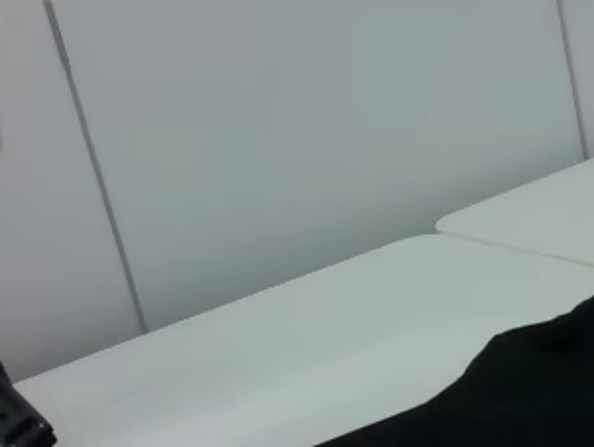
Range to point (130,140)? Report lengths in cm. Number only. 85.3
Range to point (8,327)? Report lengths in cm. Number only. 84.2
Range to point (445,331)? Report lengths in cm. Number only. 67.0
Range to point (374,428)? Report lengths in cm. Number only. 55.6
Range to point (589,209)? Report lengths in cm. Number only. 83.7
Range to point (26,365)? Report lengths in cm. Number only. 85.0
